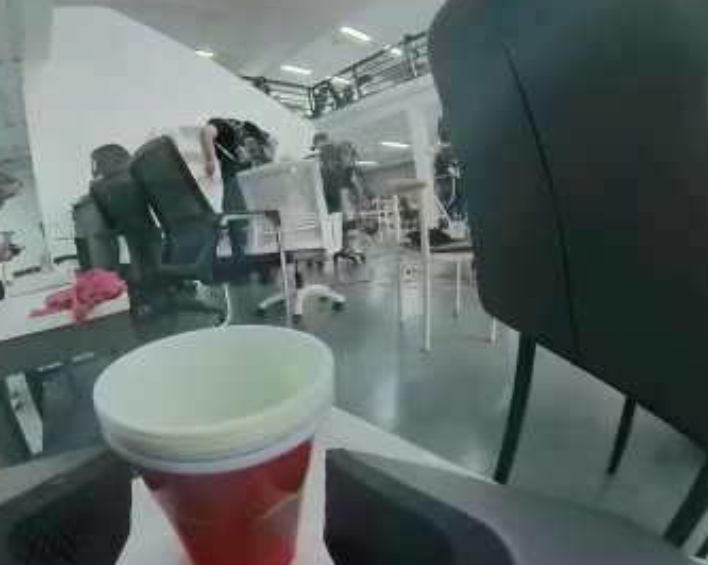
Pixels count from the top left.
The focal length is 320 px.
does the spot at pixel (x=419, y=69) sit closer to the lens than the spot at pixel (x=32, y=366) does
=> Nope
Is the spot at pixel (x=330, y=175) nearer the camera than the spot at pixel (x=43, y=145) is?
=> Nope
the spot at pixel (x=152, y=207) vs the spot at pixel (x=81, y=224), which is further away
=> spot at pixel (x=81, y=224)
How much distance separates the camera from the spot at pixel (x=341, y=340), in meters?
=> 1.54
